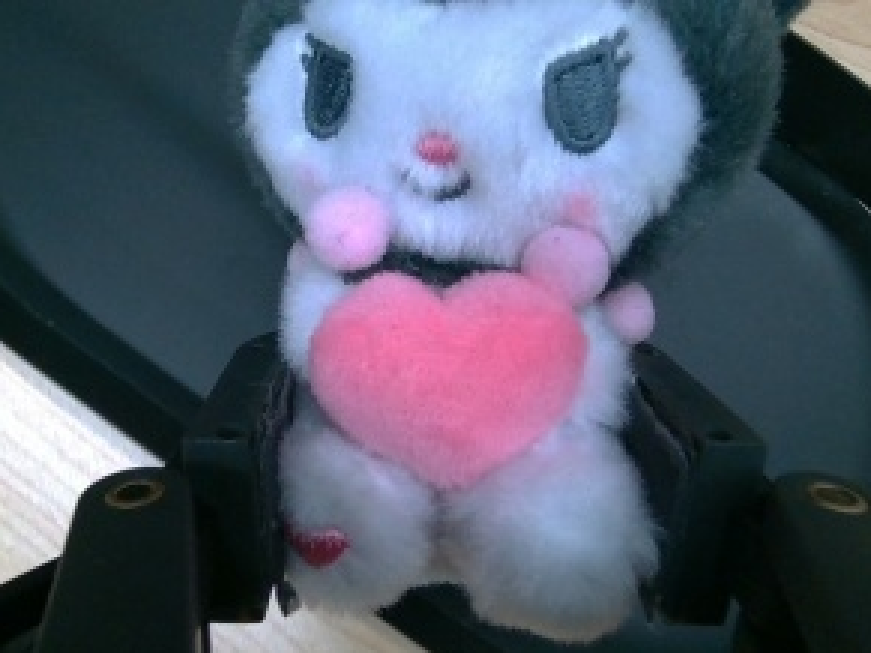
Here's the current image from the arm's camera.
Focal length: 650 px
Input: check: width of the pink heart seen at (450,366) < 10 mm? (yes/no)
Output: No.
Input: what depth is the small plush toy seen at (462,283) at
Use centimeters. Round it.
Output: About 6 cm.
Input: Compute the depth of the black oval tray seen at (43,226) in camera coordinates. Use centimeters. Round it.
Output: It's roughly 17 cm from the lens.
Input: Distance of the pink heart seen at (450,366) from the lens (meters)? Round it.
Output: Approximately 0.06 m.
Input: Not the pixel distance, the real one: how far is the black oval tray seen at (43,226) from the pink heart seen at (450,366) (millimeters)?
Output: Estimated: 153 mm.
